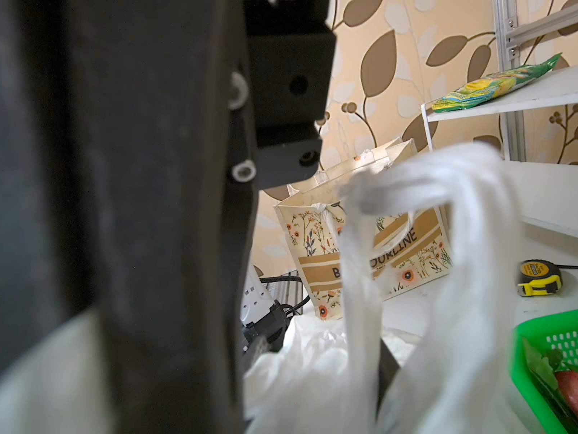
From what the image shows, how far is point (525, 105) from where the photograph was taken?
292 millimetres

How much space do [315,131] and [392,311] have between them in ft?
1.766

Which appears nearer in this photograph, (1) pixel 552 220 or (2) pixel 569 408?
(2) pixel 569 408

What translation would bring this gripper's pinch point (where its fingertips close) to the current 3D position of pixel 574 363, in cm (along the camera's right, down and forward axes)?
(35.1, 12.7, 17.4)

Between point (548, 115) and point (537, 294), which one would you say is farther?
point (548, 115)

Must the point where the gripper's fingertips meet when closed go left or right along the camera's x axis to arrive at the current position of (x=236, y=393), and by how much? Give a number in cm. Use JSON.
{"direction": "left", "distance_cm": 2.2}

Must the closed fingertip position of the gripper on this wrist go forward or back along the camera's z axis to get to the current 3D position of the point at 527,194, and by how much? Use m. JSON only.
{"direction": "forward", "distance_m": 0.303}

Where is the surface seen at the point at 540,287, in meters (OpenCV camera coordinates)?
(0.451, 0.119, 0.385)

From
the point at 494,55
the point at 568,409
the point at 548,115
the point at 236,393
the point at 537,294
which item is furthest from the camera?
the point at 494,55

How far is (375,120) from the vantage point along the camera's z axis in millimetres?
660

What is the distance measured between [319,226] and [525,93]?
389 millimetres

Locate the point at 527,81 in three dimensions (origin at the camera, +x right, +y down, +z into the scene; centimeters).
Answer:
(39.7, -21.1, 35.2)

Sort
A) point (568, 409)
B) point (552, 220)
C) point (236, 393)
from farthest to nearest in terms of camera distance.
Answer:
point (552, 220) → point (568, 409) → point (236, 393)

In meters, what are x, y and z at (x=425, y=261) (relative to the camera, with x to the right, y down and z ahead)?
(0.325, 0.098, 0.540)

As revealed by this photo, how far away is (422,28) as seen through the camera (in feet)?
1.904

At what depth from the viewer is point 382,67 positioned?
617mm

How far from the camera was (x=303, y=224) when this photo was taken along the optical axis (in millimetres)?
498

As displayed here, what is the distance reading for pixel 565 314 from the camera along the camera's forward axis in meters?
0.269

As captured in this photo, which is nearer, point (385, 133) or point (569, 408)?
point (569, 408)

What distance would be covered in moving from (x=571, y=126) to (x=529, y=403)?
0.605m

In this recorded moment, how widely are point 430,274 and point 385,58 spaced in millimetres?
533

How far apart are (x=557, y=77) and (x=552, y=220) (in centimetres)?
21.7

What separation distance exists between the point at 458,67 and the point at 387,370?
0.801 meters

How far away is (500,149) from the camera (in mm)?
652

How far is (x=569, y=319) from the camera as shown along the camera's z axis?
0.870ft

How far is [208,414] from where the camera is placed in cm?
4.0

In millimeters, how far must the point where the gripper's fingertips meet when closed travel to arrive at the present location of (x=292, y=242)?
426
